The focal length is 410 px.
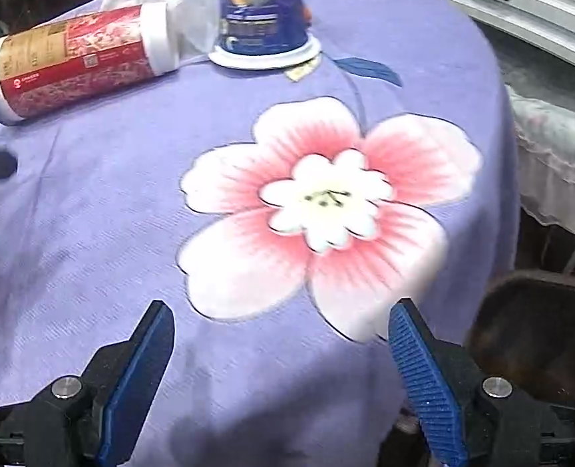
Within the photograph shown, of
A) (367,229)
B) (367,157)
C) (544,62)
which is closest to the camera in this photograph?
(367,229)

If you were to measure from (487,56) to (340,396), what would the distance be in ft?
0.887

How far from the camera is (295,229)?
0.190 meters

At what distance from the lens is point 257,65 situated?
0.286m

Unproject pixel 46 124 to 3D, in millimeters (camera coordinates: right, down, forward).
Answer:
(-212, -93, 305)

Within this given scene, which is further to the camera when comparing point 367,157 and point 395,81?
point 395,81

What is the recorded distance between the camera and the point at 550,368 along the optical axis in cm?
39.6

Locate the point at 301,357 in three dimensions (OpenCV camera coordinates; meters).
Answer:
(0.005, 0.047, 0.150)

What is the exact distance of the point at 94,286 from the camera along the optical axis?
0.184 metres

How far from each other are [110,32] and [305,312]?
26.0 centimetres

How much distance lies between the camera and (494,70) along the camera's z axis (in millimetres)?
260

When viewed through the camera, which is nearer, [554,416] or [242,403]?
[554,416]

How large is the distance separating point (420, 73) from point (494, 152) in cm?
9.2

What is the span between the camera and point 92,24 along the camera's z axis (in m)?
0.269

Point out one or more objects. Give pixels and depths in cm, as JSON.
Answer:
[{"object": "round table", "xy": [120, 197], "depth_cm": 22.4}, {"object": "dark chair", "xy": [566, 323], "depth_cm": 34.4}]

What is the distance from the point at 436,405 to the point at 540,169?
72.8 centimetres

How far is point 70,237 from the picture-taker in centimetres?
20.7

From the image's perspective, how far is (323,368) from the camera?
0.488 ft
